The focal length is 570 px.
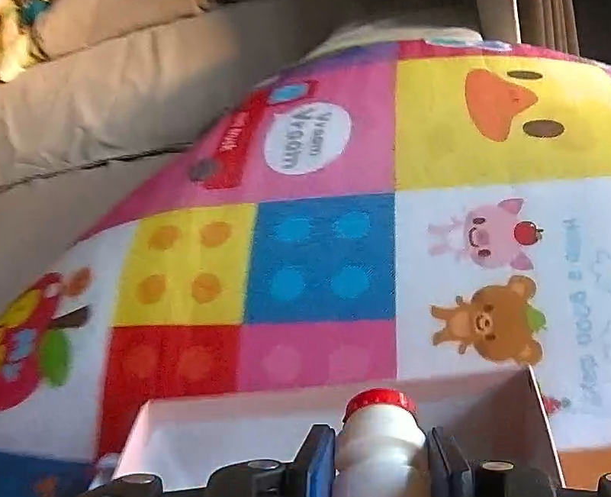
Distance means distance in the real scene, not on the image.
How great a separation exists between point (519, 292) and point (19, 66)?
1.362 metres

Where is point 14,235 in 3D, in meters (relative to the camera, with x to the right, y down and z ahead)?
(-0.571, -0.037, 1.008)

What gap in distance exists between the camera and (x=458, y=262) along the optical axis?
354mm

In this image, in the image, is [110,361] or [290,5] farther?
[290,5]

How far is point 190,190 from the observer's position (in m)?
0.443

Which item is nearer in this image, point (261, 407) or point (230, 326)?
point (261, 407)

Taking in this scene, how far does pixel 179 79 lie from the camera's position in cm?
113.7

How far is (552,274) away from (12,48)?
4.724ft

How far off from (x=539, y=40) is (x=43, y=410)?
0.680 meters

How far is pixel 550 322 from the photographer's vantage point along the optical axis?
12.61 inches

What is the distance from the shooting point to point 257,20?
1.076 m

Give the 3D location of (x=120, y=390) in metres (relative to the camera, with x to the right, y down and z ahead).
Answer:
(-0.125, 0.092, 0.359)

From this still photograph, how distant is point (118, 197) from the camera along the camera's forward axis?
102.4 centimetres

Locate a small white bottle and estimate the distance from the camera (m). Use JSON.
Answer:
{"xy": [380, 486], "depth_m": 0.112}

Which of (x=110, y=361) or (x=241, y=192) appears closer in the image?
(x=110, y=361)

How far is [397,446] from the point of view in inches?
4.66

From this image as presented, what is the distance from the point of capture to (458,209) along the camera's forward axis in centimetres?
37.4

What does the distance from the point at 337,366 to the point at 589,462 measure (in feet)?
0.517

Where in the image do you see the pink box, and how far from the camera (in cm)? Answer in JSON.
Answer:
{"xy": [535, 437], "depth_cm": 22.5}
